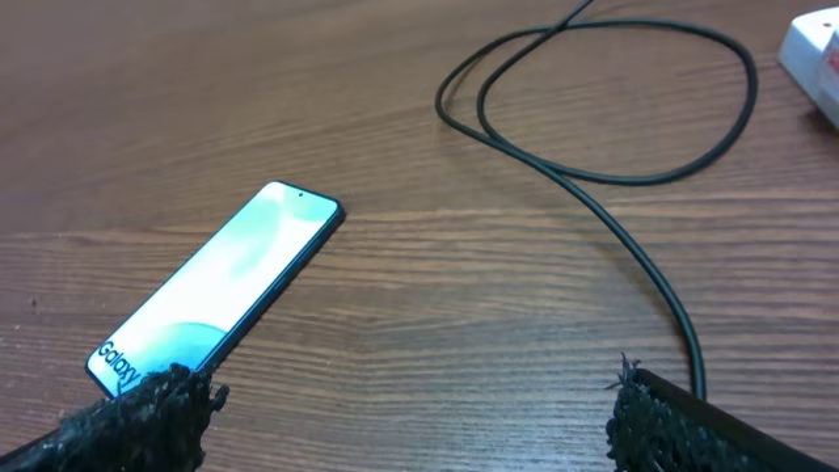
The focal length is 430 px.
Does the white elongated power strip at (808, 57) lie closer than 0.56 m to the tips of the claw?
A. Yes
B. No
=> A
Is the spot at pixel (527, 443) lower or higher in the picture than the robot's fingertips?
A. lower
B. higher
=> A
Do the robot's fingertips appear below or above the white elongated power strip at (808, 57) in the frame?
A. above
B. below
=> B
